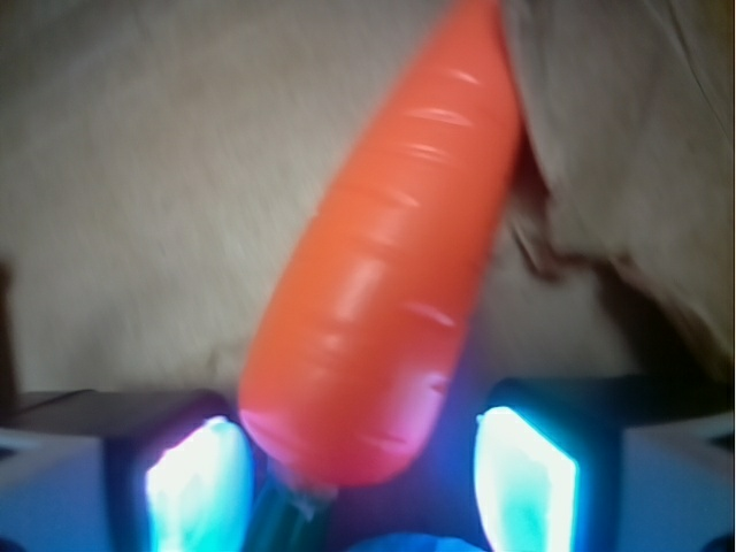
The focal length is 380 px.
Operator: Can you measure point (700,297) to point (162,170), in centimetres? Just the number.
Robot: 10.7
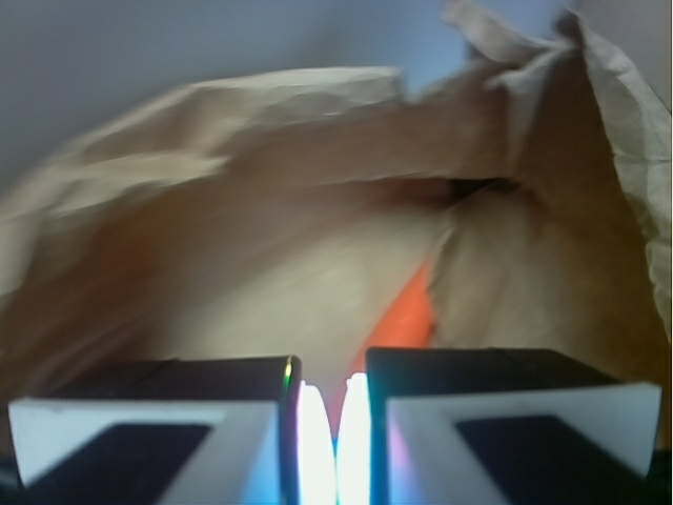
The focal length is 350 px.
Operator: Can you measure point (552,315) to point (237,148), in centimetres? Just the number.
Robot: 15.6
